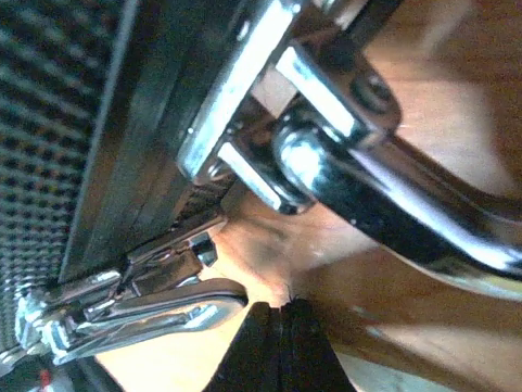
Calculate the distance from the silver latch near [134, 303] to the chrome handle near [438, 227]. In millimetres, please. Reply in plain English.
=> Straight line: 58mm.
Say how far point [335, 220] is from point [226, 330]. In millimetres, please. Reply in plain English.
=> 64mm
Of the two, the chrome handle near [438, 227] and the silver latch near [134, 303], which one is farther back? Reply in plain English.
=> The silver latch is farther.
